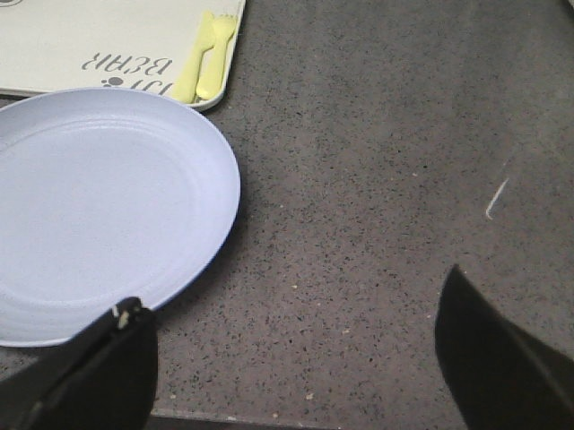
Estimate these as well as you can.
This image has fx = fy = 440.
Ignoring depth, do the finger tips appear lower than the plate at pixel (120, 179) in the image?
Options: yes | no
yes
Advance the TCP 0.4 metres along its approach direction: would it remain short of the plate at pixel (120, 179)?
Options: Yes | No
No
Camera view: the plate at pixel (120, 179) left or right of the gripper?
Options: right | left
left
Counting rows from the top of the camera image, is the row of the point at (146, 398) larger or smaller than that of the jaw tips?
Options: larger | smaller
larger
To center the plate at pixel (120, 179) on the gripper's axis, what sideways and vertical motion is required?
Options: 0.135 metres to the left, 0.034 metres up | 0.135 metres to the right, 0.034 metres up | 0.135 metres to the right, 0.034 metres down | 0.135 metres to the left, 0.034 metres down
0.135 metres to the left, 0.034 metres down
